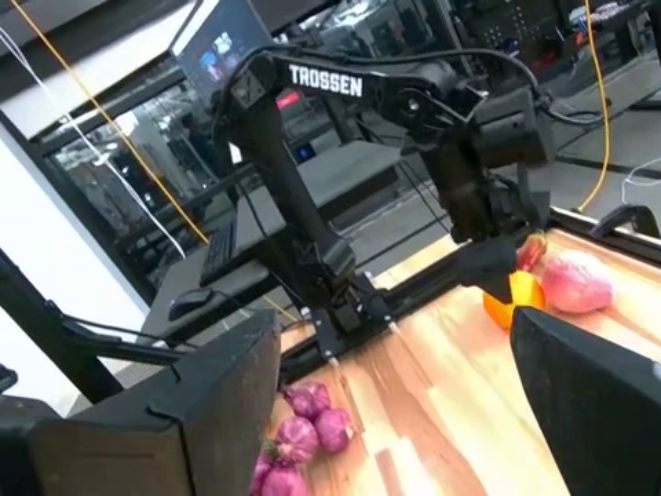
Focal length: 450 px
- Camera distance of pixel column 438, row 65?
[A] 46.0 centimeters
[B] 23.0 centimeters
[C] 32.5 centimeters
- A
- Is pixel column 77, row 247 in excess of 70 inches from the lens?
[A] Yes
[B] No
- A
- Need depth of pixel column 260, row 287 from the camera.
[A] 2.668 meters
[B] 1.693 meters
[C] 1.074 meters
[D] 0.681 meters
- C
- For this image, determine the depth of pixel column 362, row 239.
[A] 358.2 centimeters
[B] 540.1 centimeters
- A
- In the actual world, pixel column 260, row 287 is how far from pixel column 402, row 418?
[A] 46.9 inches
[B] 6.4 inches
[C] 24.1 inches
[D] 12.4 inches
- C
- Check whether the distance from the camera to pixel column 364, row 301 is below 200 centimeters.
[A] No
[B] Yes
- B
